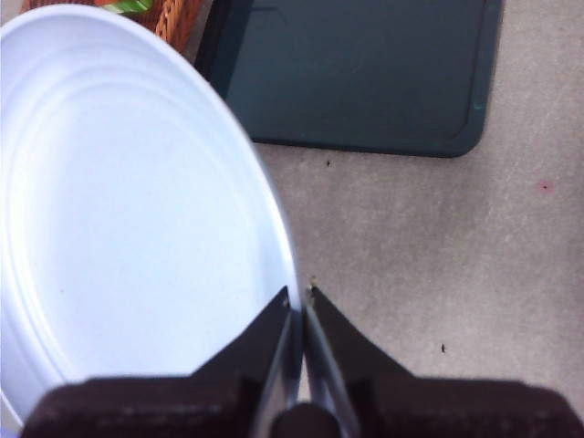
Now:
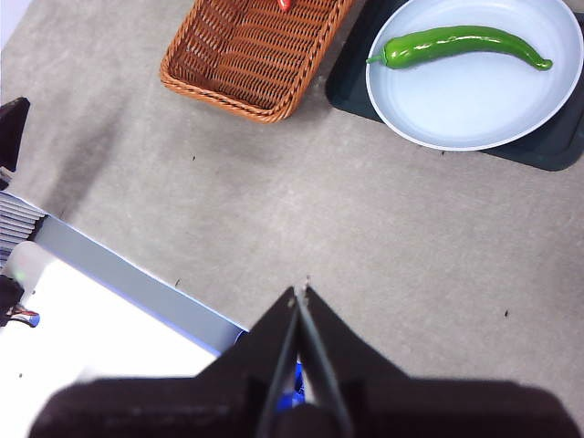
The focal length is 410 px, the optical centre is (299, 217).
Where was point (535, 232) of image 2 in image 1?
[452, 235]
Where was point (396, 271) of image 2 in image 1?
hidden
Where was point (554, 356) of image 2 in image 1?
hidden
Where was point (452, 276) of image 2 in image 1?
[369, 312]
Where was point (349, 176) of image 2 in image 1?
hidden
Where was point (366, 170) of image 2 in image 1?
hidden
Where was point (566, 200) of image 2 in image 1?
[478, 188]
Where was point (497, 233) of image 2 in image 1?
[409, 246]
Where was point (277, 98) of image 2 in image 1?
hidden
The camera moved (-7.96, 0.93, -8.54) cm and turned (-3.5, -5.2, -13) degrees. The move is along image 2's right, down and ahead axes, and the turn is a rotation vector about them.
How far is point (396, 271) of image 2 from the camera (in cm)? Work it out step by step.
Same point in image 1: hidden, so can't triangulate
Depth ≈ 40.4 cm
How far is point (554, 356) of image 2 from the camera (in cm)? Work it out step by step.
Same point in image 1: hidden, so can't triangulate
Depth ≈ 34.4 cm
